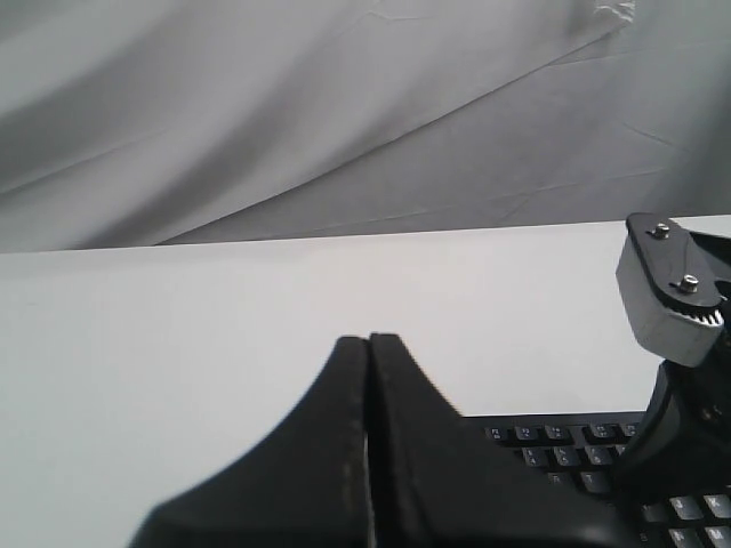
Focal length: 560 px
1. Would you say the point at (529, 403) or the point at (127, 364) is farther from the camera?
The point at (127, 364)
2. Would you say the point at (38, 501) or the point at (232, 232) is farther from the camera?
The point at (232, 232)
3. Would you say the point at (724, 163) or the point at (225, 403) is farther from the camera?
The point at (724, 163)
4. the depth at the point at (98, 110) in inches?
27.4 inches
